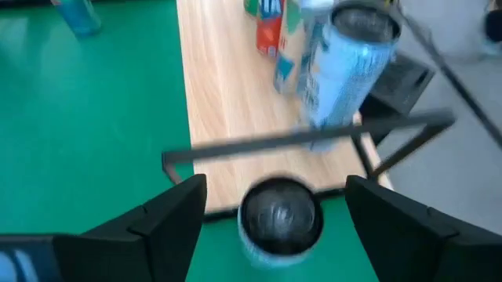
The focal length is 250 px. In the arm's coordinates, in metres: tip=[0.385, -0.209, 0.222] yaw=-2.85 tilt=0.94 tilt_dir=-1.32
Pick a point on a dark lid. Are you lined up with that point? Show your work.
Dark lid: pixel (281, 211)
Spot straight below the gripper: (265, 222)
Error right in the picture ≈ 0.010 m
Error up in the picture ≈ 0.008 m
Picture right, in the arm's axes = (cos(yaw), sin(yaw)) = (cos(-2.85), sin(-2.85)) = (-0.958, -0.287)
Picture up, in the arm's axes = (-sin(yaw), cos(yaw)) = (0.287, -0.958)
Move = error right × picture right + error up × picture up = 0.010 × (-0.958, -0.287) + 0.008 × (0.287, -0.958) = (-0.007, -0.011) m
New position = tip + move = (0.385, -0.209) + (-0.007, -0.011) = (0.378, -0.220) m
Distance to move = √((-0.007)² + (-0.011)²) = 0.013 m
Lined up (within 0.02 m)? 0.013 < 0.02, so yes
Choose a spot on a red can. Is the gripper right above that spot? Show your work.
Red can: pixel (271, 15)
Spot straight below the gripper: (265, 222)
Error right in the picture ≈ 0.013 m
Error up in the picture ≈ 0.260 m
Picture right, in the arm's axes = (cos(yaw), sin(yaw)) = (cos(-2.85), sin(-2.85)) = (-0.958, -0.287)
Picture up, in the arm's axes = (-sin(yaw), cos(yaw)) = (0.287, -0.958)
Move = error right × picture right + error up × picture up = 0.013 × (-0.958, -0.287) + 0.260 × (0.287, -0.958) = (0.062, -0.253) m
New position = tip + move = (0.385, -0.209) + (0.062, -0.253) = (0.447, -0.462) m
Distance to move = √(0.062² + (-0.253)²) = 0.260 m
Lined up (within 0.02 m)? 0.260 ≥ 0.02, so no
